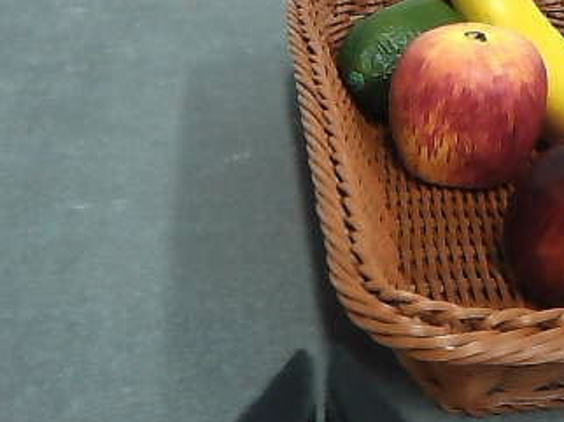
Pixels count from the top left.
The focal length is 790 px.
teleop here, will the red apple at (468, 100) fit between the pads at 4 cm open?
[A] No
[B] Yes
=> [A]
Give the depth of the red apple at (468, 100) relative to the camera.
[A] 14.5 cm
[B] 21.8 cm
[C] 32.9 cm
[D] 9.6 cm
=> [C]
